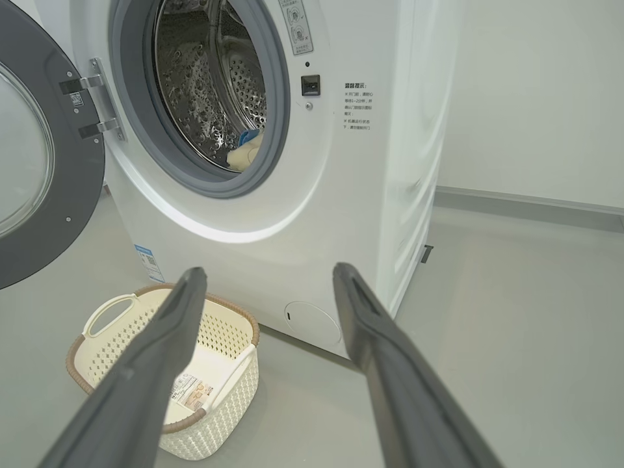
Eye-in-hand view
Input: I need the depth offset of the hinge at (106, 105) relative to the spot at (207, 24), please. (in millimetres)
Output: -132 mm
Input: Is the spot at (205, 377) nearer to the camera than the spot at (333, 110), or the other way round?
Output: The spot at (333, 110)
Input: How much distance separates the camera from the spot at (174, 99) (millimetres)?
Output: 570 mm
